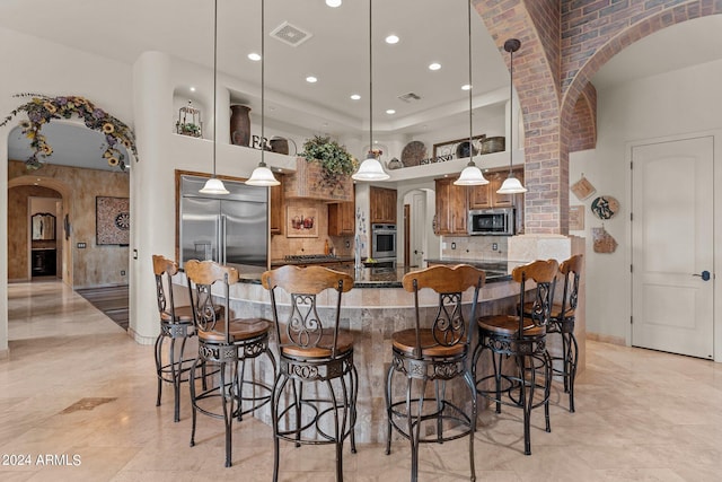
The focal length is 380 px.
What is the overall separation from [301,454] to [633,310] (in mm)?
4263

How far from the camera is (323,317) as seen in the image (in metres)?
2.42

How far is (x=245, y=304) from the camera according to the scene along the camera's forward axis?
9.18 feet

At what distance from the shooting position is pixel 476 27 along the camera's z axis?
12.4 ft

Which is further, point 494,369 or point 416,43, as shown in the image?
point 416,43

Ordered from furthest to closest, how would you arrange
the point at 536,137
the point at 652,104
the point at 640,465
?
the point at 652,104 → the point at 536,137 → the point at 640,465

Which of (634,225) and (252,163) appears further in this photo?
(252,163)

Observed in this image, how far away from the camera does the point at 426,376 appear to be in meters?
1.96

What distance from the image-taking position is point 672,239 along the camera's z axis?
4.27m

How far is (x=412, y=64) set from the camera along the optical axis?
464 centimetres

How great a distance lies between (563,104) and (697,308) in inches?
108

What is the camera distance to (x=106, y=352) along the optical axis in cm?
420

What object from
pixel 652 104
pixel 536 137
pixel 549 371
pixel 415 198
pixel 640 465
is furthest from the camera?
pixel 415 198

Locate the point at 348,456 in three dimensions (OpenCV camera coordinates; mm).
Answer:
(-75, 1243, 2215)

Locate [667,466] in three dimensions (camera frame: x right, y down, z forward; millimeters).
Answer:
(1713, 1262, 2146)

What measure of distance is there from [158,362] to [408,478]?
2089 mm

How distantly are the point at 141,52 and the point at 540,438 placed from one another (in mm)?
5408

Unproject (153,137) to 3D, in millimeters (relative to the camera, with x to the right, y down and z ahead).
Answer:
(-2368, -1187, 4391)

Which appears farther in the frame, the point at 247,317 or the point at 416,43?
the point at 416,43

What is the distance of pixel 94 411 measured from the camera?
9.11 feet

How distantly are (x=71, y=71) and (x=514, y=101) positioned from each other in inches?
218

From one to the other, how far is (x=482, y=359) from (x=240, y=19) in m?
3.73

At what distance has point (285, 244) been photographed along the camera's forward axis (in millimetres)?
6590
